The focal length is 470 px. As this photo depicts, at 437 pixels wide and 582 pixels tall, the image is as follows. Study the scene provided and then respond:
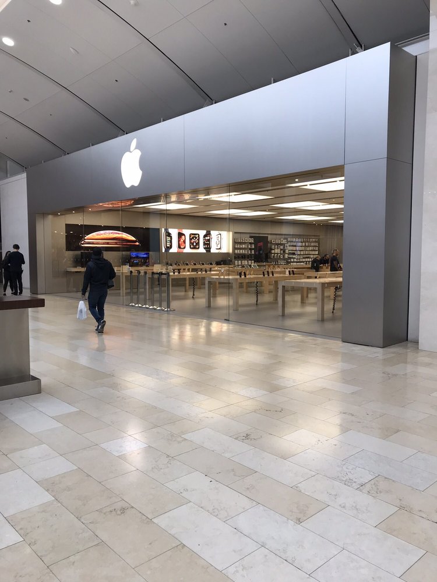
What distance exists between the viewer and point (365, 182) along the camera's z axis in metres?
7.47

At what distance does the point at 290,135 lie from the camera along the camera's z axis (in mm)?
8445

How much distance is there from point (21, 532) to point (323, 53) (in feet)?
33.0

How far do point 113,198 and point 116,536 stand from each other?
11657 millimetres

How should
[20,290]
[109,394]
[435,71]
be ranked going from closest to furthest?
1. [109,394]
2. [435,71]
3. [20,290]

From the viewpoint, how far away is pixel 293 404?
4.76 m

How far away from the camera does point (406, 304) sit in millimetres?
7984

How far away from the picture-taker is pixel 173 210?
11953mm

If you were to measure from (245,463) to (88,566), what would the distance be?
4.68ft

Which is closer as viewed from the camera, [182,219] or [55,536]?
[55,536]

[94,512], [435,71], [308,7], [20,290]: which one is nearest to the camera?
[94,512]

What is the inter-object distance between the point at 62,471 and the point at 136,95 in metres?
12.1

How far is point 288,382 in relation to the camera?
559 centimetres

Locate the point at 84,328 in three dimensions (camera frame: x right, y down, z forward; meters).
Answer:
(-2.79, 0.78, 9.69)

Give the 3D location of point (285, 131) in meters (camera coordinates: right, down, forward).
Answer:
(1.23, -2.92, 8.53)

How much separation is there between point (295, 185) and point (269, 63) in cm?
351

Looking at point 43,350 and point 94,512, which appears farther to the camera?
point 43,350

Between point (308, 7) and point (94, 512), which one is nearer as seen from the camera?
point (94, 512)

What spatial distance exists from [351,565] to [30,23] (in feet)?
43.3

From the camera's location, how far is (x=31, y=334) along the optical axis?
29.4 ft

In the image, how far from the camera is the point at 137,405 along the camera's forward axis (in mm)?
4738

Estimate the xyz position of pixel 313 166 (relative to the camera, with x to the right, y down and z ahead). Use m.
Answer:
(1.66, -2.19, 8.15)

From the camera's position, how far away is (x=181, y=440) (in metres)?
3.87
